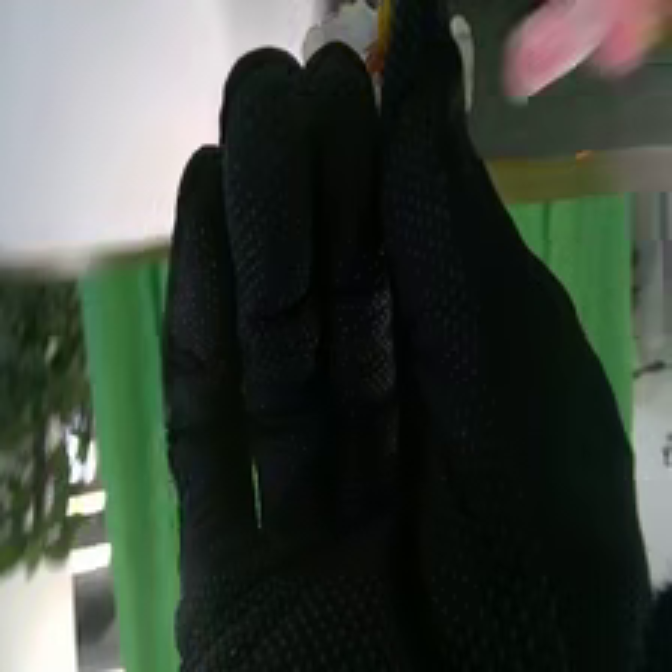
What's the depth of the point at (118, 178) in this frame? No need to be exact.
Depth: 244 millimeters.
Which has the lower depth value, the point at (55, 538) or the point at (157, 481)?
The nearer one is the point at (157, 481).
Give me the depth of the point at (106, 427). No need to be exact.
Roughly 1180 millimeters.
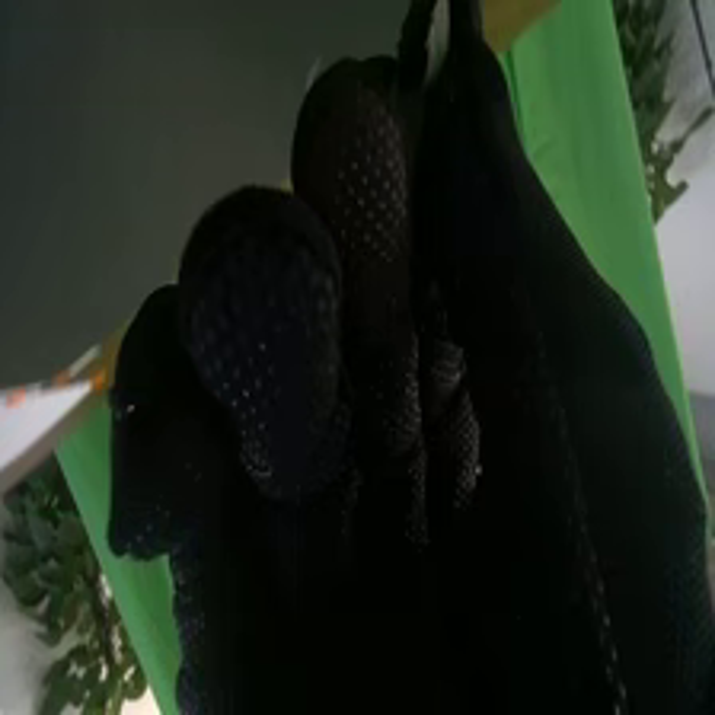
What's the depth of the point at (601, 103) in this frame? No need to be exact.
Depth: 1126 millimeters.
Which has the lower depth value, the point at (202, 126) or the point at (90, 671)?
The nearer one is the point at (202, 126).
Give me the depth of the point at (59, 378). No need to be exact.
Roughly 284 millimeters.
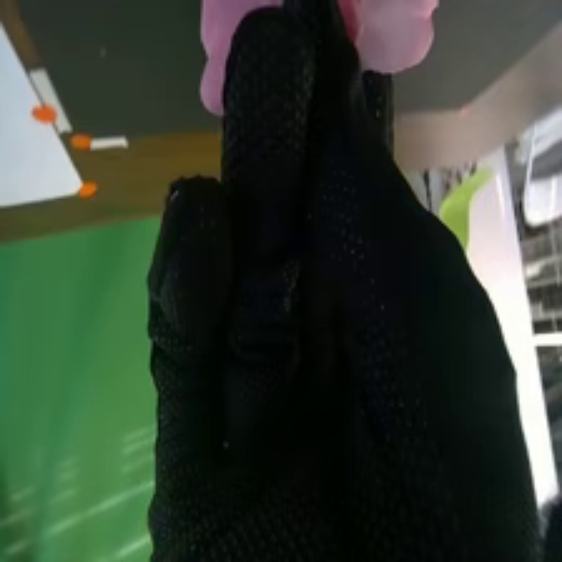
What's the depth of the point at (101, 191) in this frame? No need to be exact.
Depth: 265 millimeters.
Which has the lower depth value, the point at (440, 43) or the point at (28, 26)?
The nearer one is the point at (28, 26).
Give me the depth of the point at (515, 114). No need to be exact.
Roughly 413 millimeters.
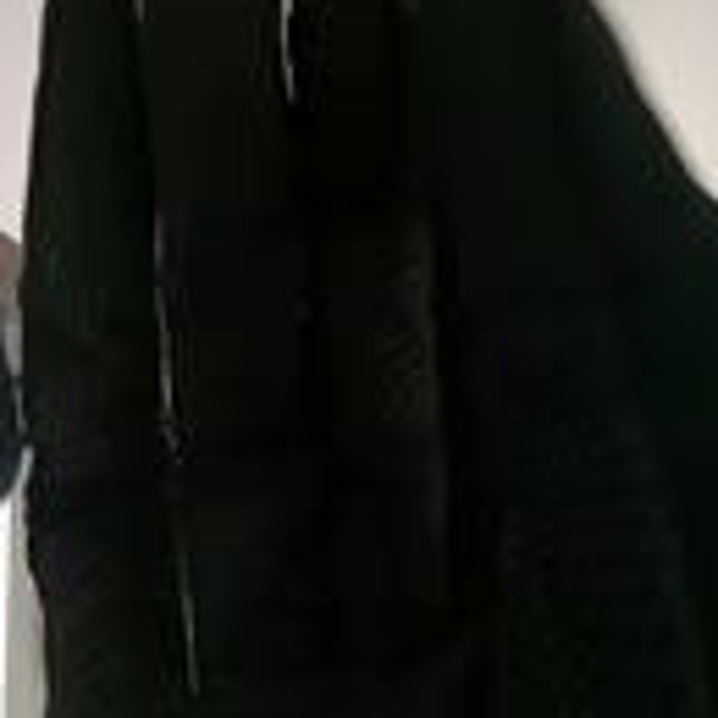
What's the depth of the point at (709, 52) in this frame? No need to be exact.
Depth: 163 millimeters.
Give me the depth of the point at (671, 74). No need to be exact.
Roughly 169 millimeters.
